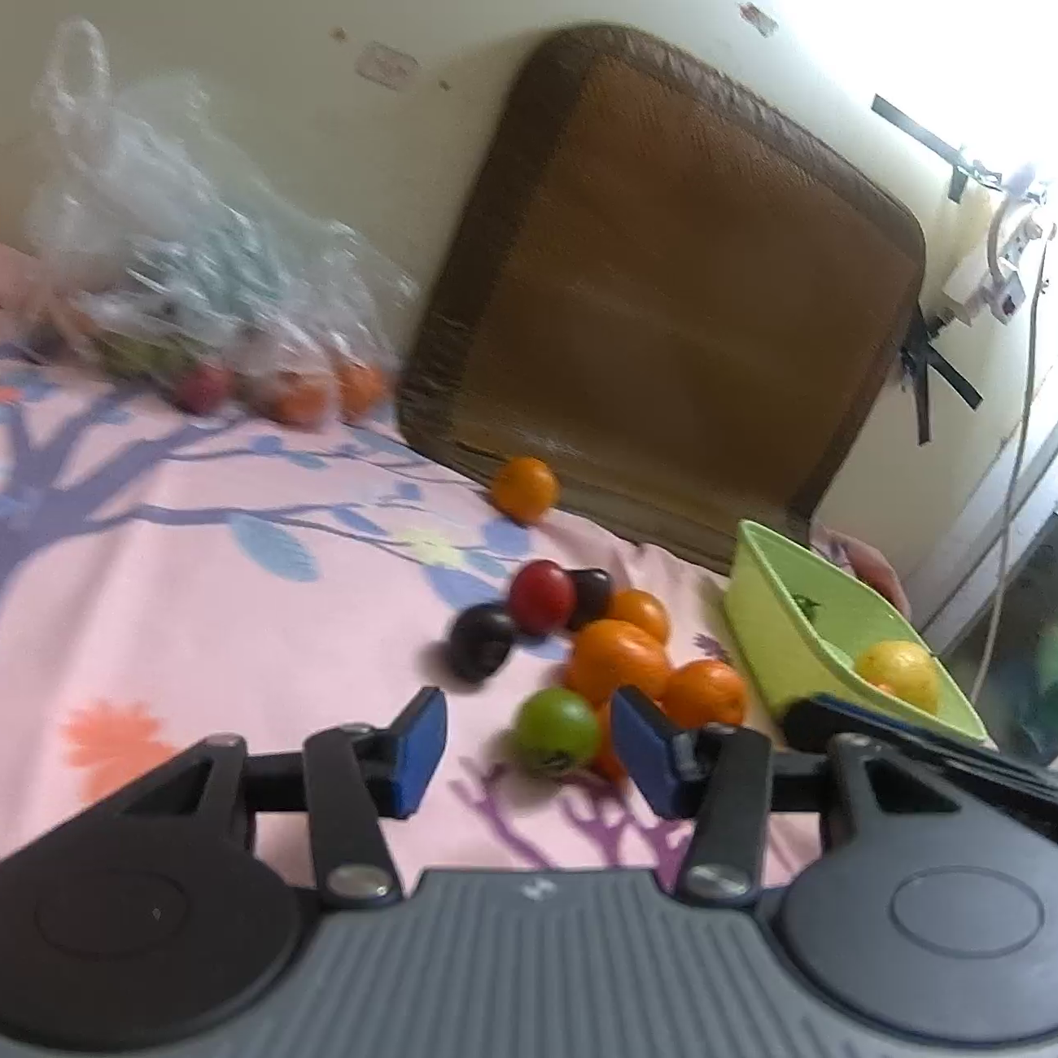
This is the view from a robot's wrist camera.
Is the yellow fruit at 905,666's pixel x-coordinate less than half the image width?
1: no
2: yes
1
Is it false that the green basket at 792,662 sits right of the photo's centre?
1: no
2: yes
1
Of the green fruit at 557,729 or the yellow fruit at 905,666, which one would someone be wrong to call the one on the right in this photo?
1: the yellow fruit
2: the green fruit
2
